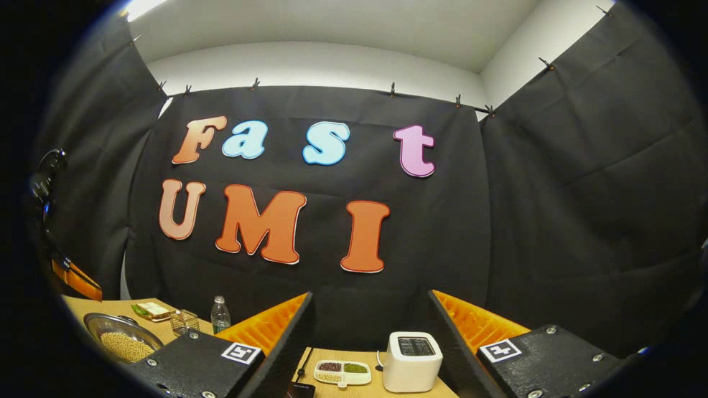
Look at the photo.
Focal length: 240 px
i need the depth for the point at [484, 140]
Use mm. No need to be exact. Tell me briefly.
Depth: 984 mm.

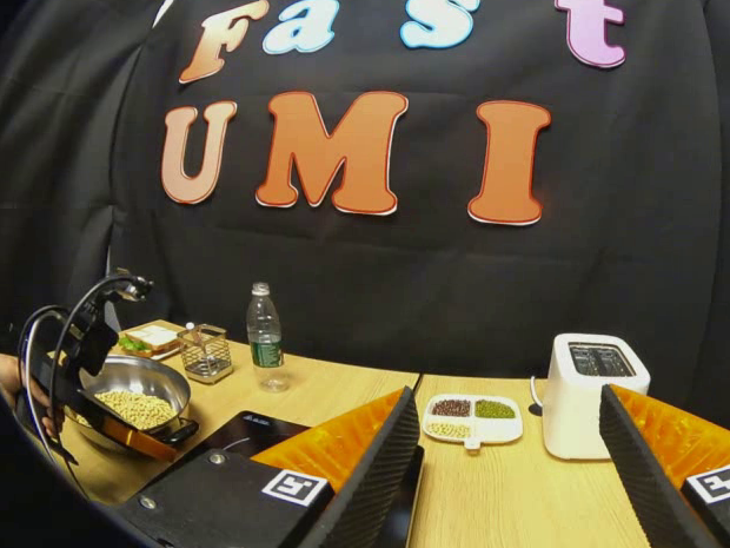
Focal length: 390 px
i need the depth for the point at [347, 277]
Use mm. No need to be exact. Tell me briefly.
Depth: 838 mm.

